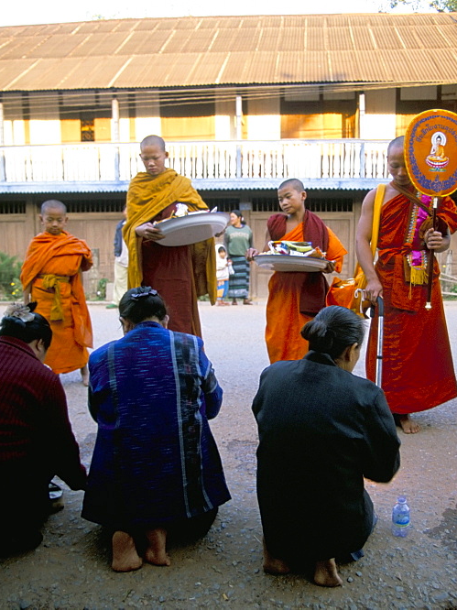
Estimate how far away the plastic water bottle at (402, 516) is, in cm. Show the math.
Edge pixels: (400, 496), (400, 537)
True size ≈ 17.8 cm
Size in the image = 537 - 496 = 41 px
Focal length ≈ 620 px
Depth = focal length · true size / size in the image = 620 · 17.8 / 41 = 269.2 cm
